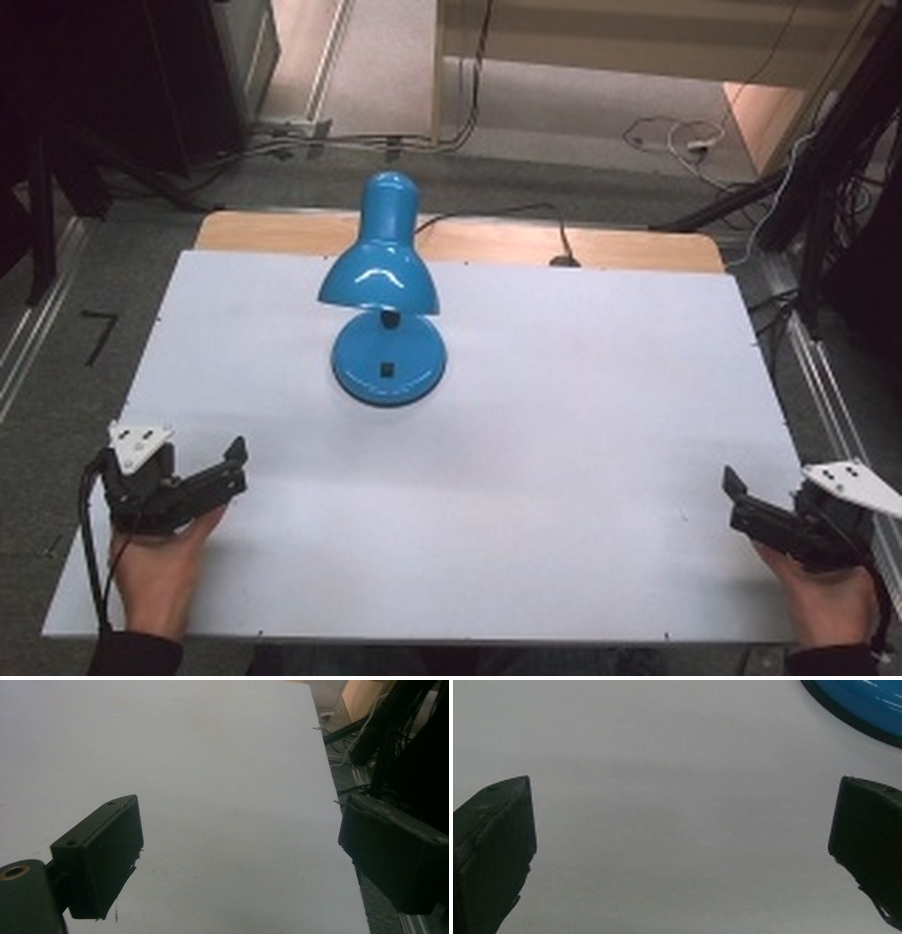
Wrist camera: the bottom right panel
Q1. please estimate depth for the spot at pixel 597,764
A. 0.08 metres B. 0.39 metres C. 0.18 metres
A1. C

Q2. the camera and the spot at pixel 781,728 more than 0.5 metres apart?
A. Yes B. No
A2. B

Q3. How far would I have to move to get from the spot at pixel 732,810 to the spot at pixel 886,931 in a straight line?
A. 0.08 metres B. 0.05 metres
A3. A

Q4. Please give distance of the spot at pixel 781,728 from the spot at pixel 721,915.
A. 0.08 metres B. 0.12 metres C. 0.19 metres
A4. B

Q5. Identify whichever of the spot at pixel 701,801 and the spot at pixel 721,915 lies farther from the camera.
A. the spot at pixel 721,915 B. the spot at pixel 701,801
A5. B

